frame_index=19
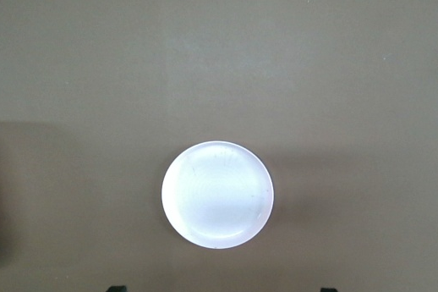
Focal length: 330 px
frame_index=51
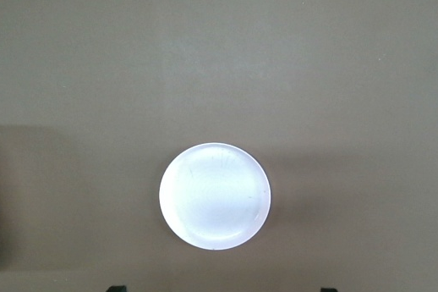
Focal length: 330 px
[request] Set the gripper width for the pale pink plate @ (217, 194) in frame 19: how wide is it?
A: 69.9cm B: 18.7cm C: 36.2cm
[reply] B: 18.7cm
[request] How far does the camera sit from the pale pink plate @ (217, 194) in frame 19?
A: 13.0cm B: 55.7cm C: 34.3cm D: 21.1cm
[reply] B: 55.7cm
